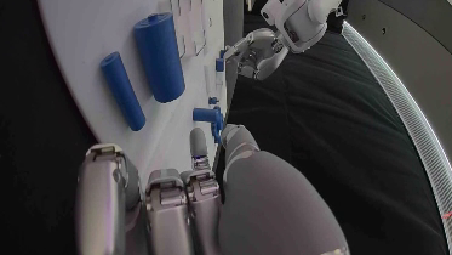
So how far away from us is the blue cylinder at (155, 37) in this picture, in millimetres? 109 millimetres
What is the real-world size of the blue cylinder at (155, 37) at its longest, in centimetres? 6.5 centimetres
